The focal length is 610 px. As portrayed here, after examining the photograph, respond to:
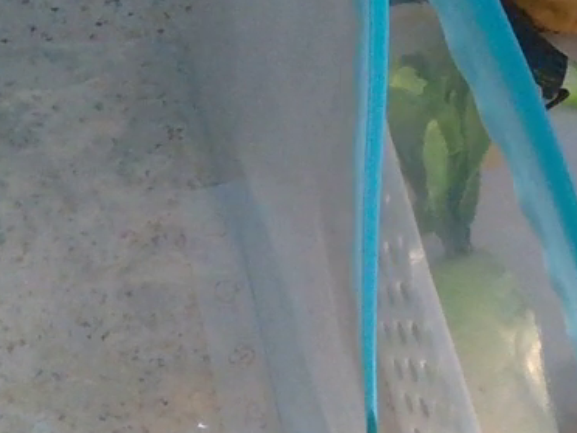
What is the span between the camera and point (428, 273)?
18.0cm

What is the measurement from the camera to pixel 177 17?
264 mm

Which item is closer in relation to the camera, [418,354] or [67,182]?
[418,354]

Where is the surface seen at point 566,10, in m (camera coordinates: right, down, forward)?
(0.127, -0.095, 0.270)

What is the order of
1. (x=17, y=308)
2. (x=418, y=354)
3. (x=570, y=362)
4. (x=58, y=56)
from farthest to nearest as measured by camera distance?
(x=570, y=362)
(x=58, y=56)
(x=17, y=308)
(x=418, y=354)

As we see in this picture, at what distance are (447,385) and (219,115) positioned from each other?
0.144m

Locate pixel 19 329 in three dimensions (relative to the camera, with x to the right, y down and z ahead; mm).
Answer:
(-97, 41, 228)

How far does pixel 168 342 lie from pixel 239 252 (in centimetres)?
4.5

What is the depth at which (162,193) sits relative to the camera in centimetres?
24.9

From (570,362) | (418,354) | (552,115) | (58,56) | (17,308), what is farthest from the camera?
(552,115)

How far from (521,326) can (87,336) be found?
16.2 centimetres

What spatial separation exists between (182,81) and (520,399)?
0.603ft

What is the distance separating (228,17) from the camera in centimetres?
25.8

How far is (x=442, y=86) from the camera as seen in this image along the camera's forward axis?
185mm

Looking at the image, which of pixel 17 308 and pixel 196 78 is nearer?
pixel 17 308

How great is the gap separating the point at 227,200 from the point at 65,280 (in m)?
0.068

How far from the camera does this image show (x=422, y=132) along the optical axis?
189 mm

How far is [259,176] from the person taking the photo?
245mm

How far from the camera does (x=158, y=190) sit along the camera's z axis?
249mm

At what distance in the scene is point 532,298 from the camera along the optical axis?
10.77 inches

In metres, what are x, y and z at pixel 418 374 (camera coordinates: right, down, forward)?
(0.047, 0.057, 0.212)

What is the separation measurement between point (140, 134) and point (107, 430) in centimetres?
11.5
